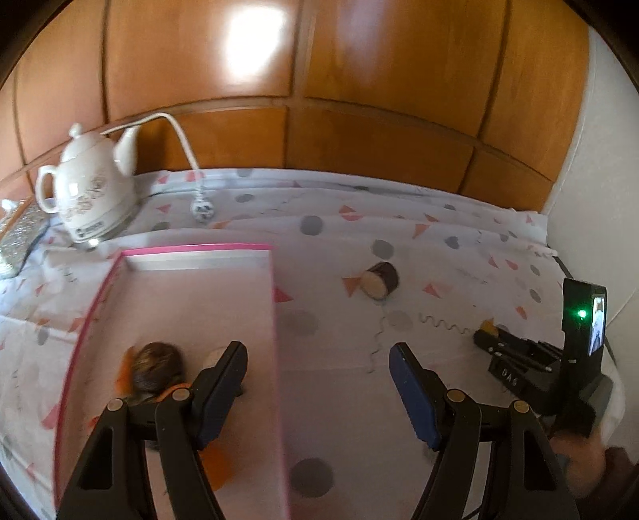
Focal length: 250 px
Depth reading at point <354, 429>? Answer in meters. Answer in JSON. -> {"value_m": 0.159}
need distance point <332, 79> to point <138, 137>
Answer in meters. Answer in JSON. -> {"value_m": 0.365}
How far from the camera would you say point <222, 81> is? Answer in meters. Answer in JSON. -> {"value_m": 0.279}
Point <253, 318> — depth? Answer in meters. Answer in JSON. -> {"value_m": 0.212}
